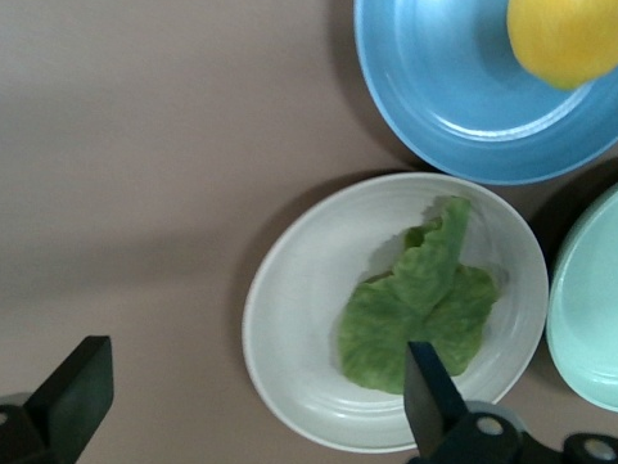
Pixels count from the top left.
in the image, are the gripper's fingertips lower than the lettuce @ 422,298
Yes
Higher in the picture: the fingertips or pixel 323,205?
Pixel 323,205
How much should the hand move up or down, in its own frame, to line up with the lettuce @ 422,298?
Down: 0.025 m
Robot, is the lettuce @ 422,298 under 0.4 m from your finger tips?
Yes
